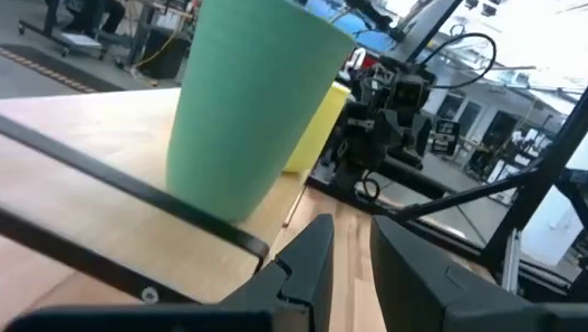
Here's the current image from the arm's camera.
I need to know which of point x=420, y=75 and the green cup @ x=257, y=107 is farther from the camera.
Point x=420, y=75.

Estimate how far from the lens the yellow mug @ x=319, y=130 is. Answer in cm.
32.8 centimetres.

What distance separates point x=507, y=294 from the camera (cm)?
5.9 centimetres.

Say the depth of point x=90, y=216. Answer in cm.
17.7 centimetres.

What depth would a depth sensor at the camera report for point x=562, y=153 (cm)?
72.6 centimetres.

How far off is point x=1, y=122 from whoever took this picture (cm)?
22.6 centimetres.

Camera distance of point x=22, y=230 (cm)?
15.8 centimetres.

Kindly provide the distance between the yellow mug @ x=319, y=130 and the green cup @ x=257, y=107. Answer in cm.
14.5 centimetres.

